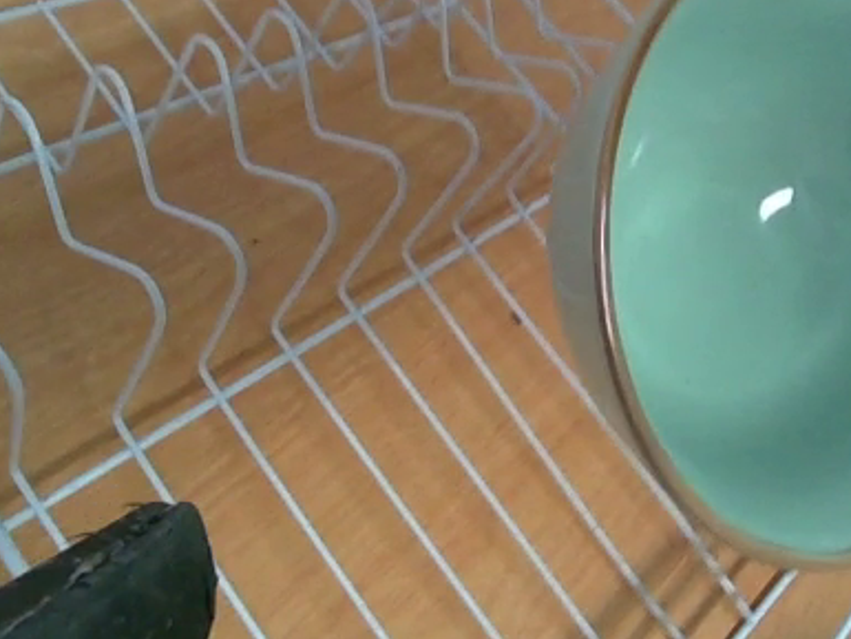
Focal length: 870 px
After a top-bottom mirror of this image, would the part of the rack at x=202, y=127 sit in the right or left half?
left
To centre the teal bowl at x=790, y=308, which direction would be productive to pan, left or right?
right
